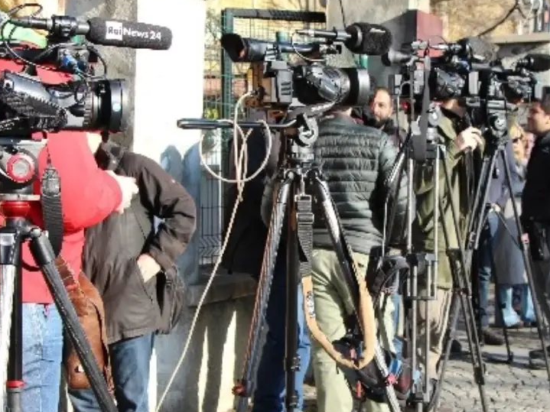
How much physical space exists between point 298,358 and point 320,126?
190 cm

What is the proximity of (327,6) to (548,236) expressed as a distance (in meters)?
2.55

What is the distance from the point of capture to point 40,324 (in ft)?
10.6

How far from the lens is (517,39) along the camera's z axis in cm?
1261

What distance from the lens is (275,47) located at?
4.17m

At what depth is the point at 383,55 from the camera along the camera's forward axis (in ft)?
15.7

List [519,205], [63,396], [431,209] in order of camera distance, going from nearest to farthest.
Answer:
[63,396] < [431,209] < [519,205]

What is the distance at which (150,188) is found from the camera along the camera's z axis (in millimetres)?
5498

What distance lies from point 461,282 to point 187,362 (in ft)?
6.07

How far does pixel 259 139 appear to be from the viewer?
6480 millimetres

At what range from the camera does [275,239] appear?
4077mm

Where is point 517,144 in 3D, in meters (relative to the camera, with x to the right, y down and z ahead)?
(2.30, -0.58, 10.65)

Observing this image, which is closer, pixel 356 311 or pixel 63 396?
pixel 356 311

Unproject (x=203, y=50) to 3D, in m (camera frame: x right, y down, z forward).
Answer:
(-0.41, -0.89, 6.45)

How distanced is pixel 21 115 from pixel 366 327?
1.84 m

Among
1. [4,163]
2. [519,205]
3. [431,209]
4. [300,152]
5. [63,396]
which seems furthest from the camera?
[519,205]

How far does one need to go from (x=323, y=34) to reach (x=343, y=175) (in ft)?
5.49

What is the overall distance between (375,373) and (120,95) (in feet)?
5.69

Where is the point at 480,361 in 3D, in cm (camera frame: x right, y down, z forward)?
(97, 73, 528)

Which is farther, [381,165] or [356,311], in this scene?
[381,165]

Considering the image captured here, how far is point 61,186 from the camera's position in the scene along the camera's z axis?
3230mm

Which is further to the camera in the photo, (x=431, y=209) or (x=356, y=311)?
(x=431, y=209)

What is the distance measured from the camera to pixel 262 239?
256 inches
